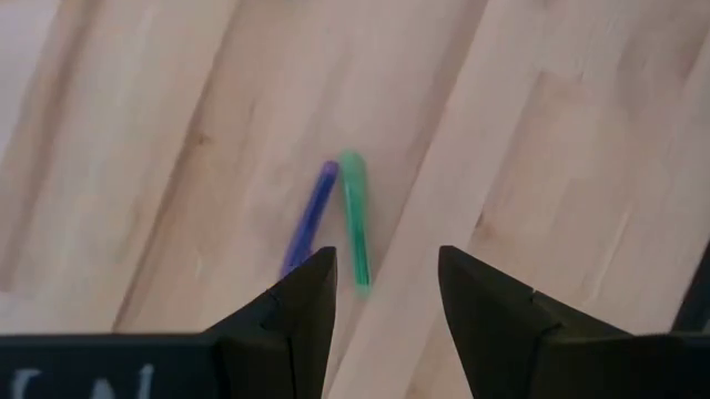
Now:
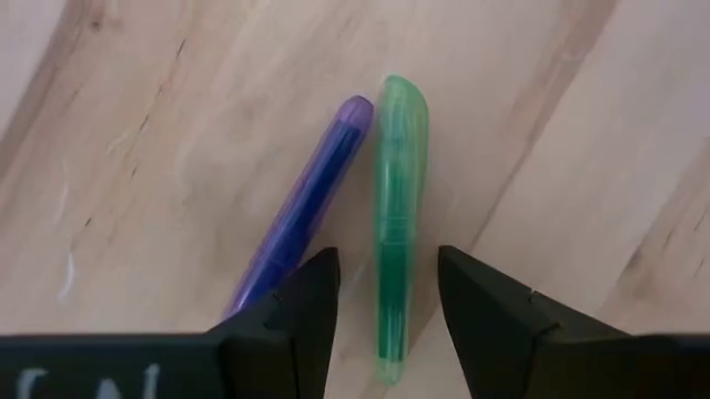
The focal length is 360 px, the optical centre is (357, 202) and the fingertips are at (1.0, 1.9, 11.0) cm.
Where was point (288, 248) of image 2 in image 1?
[306, 236]
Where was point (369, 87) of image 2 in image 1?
[335, 155]
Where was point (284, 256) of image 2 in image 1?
[303, 244]
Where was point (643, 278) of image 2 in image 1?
[485, 229]
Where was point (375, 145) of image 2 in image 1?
[341, 182]
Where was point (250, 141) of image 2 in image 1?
[281, 187]
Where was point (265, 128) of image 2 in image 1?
[287, 179]
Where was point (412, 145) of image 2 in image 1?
[358, 179]
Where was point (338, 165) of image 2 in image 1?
[324, 194]
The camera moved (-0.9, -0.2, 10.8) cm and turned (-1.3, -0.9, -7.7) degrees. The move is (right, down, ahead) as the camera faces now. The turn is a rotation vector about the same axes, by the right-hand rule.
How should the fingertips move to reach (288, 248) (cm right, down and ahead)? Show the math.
Match in image 1: (306, 236)
Lens distortion: small
Corrected for the turn = (306, 236) rotated by (1.3, 0.9, 7.7) degrees = (308, 221)
Parallax in y = 221 - 248 = -27 px
Pixels from centre = 221 - 202 = 19 px
Depth = (focal length * move down - pixels from centre * move ahead) / parallax = (360 * (-0.2) - 19 * 10.8) / (-27) = (-72 - 205.2) / (-27) = -277.2 / (-27) = 10.3 cm
Right of the camera = (x - centre x) * depth / focal length = (288 - 357) * 10.3 / 360 = -2.0 cm
Down from the camera = (y - centre y) * depth / focal length = (248 - 202) * 10.3 / 360 = 1.3 cm
Offset = (right, down, depth) - fingertips = (-2.0, 1.3, 10.3) - (1.0, 1.9, 11.0) = (-3.0, -0.6, -0.7) cm
Between the fingers? maybe
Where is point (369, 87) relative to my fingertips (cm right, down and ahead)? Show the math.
Match in image 1: (335, 155)
Lens distortion: small
Corrected for the turn = (335, 155) rotated by (1.3, 0.9, 7.7) degrees = (348, 145)
Parallax in y = 145 - 87 = 58 px
Pixels from centre = 145 - 202 = -57 px
Depth = (focal length * move down - pixels from centre * move ahead) / parallax = (360 * (-0.2) - (-57) * 10.8) / 58 = (-72 - (-615.6)) / 58 = 543.6 / 58 = 9.4 cm
Right of the camera = (x - centre x) * depth / focal length = (369 - 357) * 9.4 / 360 = 0.3 cm
Down from the camera = (y - centre y) * depth / focal length = (87 - 202) * 9.4 / 360 = -3.0 cm
Offset = (right, down, depth) - fingertips = (0.3, -3.0, 9.4) - (1.0, 1.9, 11.0) = (-0.7, -4.9, -1.6) cm
Between the fingers? no
